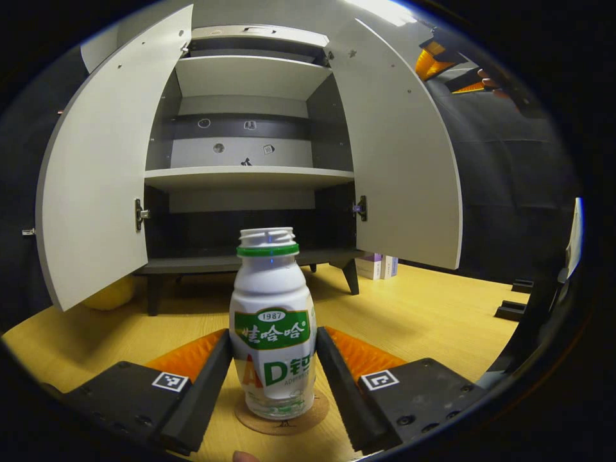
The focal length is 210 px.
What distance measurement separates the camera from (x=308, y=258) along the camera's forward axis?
413mm

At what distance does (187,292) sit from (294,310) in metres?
0.49

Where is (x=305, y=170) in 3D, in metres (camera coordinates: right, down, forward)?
(-0.002, -0.142, 0.407)

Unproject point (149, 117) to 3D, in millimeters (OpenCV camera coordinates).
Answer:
(-305, -271, 257)

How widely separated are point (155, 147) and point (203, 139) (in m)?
0.24

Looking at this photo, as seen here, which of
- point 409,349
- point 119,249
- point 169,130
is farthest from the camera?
point 169,130

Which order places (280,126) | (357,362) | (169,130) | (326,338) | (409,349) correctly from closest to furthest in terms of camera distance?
(357,362)
(326,338)
(409,349)
(169,130)
(280,126)

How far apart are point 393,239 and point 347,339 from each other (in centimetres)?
28.0

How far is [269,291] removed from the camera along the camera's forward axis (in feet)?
0.36

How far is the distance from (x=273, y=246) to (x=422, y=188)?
0.936ft

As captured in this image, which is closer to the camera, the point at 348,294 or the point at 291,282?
the point at 291,282

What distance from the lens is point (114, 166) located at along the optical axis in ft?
0.58

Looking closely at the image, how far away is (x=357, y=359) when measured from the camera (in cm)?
9.4

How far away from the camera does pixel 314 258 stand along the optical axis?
418 millimetres

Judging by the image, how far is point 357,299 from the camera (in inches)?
18.21

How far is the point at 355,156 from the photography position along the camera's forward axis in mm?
439

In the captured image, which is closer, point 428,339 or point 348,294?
point 428,339

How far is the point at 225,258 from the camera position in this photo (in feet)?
1.26

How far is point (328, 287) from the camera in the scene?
1.804 feet

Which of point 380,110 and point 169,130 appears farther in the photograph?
point 169,130

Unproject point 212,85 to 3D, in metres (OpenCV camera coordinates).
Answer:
(-0.305, -0.600, 0.492)

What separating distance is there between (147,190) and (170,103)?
0.35 metres

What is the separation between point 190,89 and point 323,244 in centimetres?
77.5
